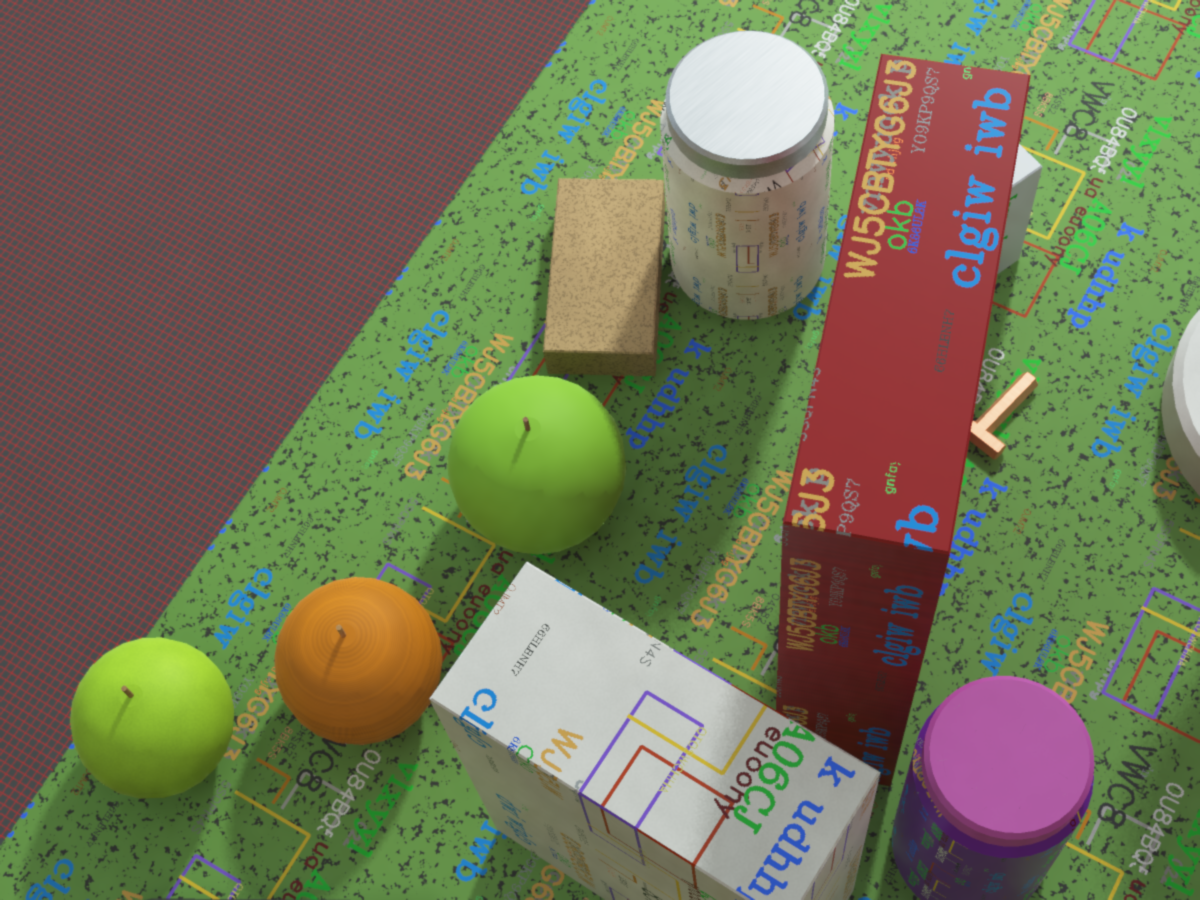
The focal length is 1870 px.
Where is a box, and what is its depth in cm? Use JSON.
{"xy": [605, 277], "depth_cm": 93.6}
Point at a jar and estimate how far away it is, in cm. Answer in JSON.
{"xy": [747, 173], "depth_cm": 82.8}
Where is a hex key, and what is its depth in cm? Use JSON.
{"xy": [1000, 415], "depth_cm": 90.7}
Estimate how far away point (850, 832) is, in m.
0.661
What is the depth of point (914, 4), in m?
1.024
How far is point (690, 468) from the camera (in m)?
0.916
